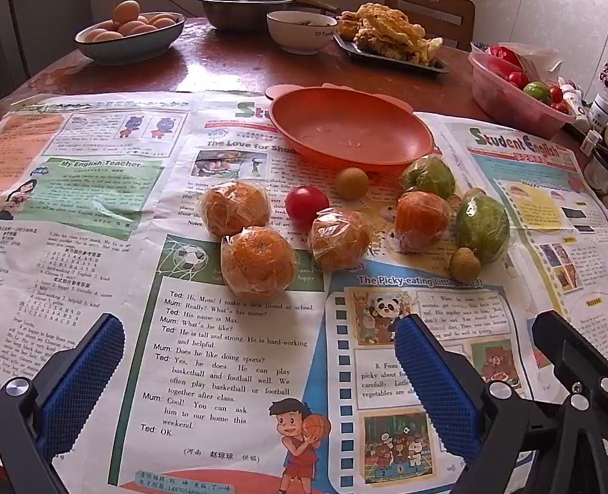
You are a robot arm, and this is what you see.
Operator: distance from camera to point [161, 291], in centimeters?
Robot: ~18.4 centimeters
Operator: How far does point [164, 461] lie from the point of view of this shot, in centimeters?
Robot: ~12.4 centimeters
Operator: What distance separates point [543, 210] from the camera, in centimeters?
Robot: ~30.7 centimeters
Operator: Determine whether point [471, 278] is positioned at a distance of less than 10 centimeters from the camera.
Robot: no
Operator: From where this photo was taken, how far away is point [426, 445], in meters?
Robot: ~0.149 meters
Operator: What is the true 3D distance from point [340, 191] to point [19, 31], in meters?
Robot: ~0.905 meters
